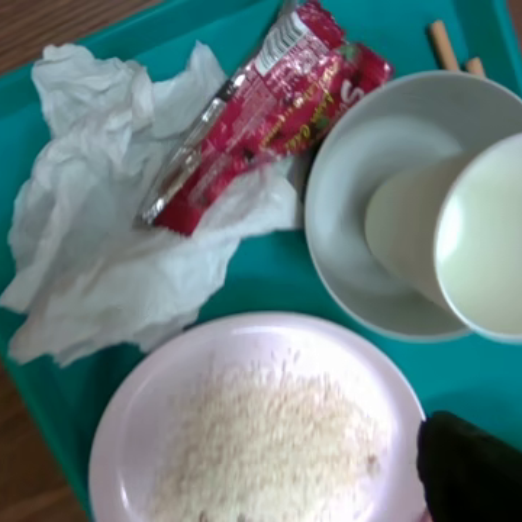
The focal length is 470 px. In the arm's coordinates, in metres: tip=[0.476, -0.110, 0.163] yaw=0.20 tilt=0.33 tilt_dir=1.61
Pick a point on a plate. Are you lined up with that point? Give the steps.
Plate: at (296, 342)
Where the gripper would land: (186, 294)
Gap right in the picture ≈ 0.059 m
Gap up in the picture ≈ -0.028 m
Picture right, in the arm's axes = (cos(yaw), sin(yaw)) = (cos(0.20), sin(0.20)) = (0.980, 0.199)
Picture up, in the arm's axes = (-sin(yaw), cos(yaw)) = (-0.199, 0.980)
Move = gap right × picture right + gap up × picture up = 0.059 × (0.980, 0.199) + (-0.028) × (-0.199, 0.980) = (0.063, -0.016) m
New position = tip + move = (0.476, -0.110) + (0.063, -0.016) = (0.539, -0.126) m
Distance to move = √(0.063² + (-0.016)²) = 0.065 m
Lined up (within 0.02 m)? 0.065 ≥ 0.02, so no
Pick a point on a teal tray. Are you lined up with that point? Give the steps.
Teal tray: at (477, 377)
Where the gripper would land: (186, 294)
Gap right in the picture ≈ 0.170 m
Gap up in the picture ≈ -0.055 m
Picture right, in the arm's axes = (cos(yaw), sin(yaw)) = (cos(0.20), sin(0.20)) = (0.980, 0.199)
Picture up, in the arm's axes = (-sin(yaw), cos(yaw)) = (-0.199, 0.980)
Move = gap right × picture right + gap up × picture up = 0.170 × (0.980, 0.199) + (-0.055) × (-0.199, 0.980) = (0.178, -0.020) m
New position = tip + move = (0.476, -0.110) + (0.178, -0.020) = (0.654, -0.130) m
Distance to move = √(0.178² + (-0.020)²) = 0.179 m
Lined up (within 0.02 m)? 0.179 ≥ 0.02, so no
